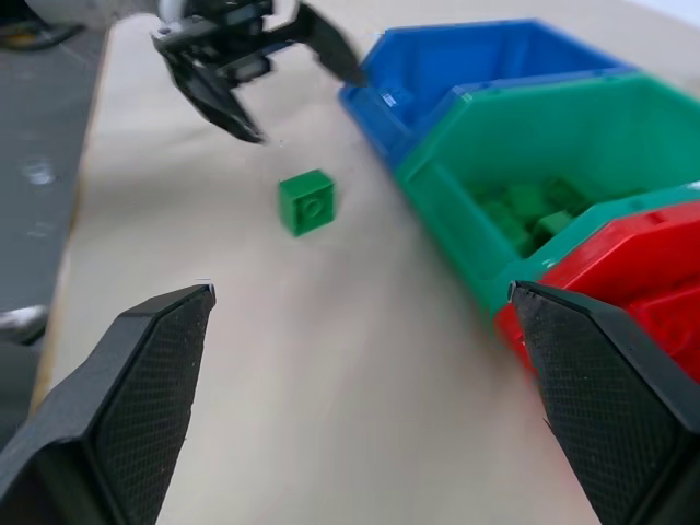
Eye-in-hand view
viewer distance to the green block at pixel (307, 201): 27.4 centimeters
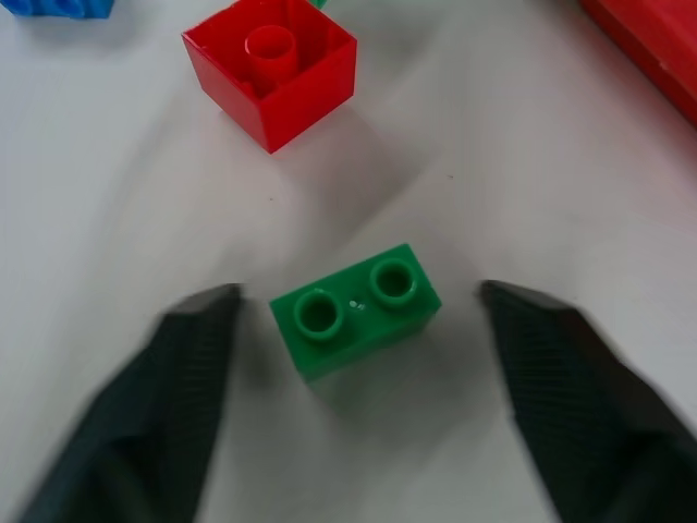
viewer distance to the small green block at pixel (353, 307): 9.3 centimeters
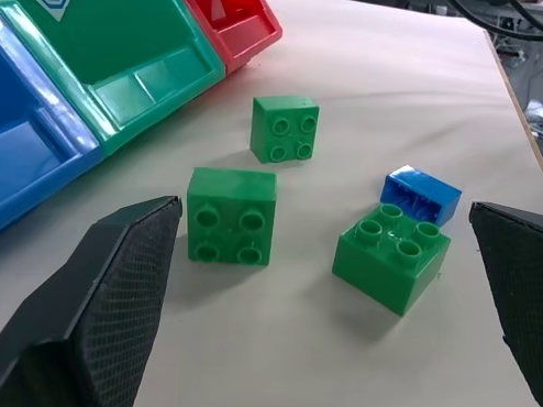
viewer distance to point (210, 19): 30.0 centimeters
